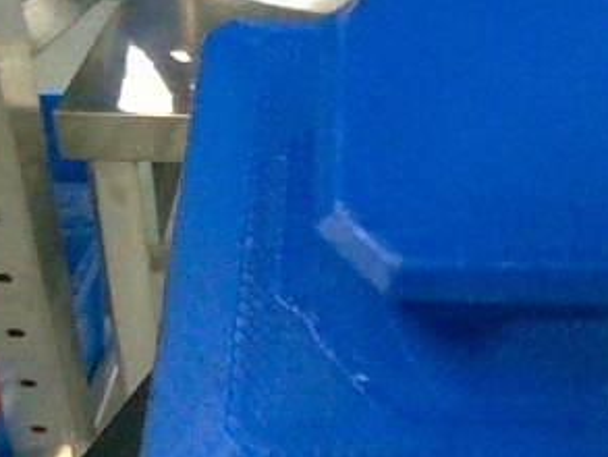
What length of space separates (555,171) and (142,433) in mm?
39

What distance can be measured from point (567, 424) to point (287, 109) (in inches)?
1.26

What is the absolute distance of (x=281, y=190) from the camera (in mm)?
65

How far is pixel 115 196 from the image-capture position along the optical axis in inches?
24.37

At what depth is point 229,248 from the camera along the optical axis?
64 millimetres

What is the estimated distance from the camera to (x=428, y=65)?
6.1cm

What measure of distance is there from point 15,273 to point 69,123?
104 mm

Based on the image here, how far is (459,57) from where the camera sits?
0.061m

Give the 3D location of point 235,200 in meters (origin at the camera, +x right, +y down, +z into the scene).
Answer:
(-0.005, -0.002, 0.065)

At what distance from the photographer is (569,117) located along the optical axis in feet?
0.195

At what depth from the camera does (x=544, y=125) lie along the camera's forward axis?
5.9cm

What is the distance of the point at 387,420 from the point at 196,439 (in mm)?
13

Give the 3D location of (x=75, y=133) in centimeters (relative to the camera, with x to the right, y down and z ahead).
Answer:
(-15.3, -6.5, 57.2)

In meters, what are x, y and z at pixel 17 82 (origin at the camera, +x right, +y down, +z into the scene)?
(-0.168, -0.087, 0.500)

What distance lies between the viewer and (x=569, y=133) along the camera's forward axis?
5.9 centimetres

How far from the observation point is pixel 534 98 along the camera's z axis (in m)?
0.060
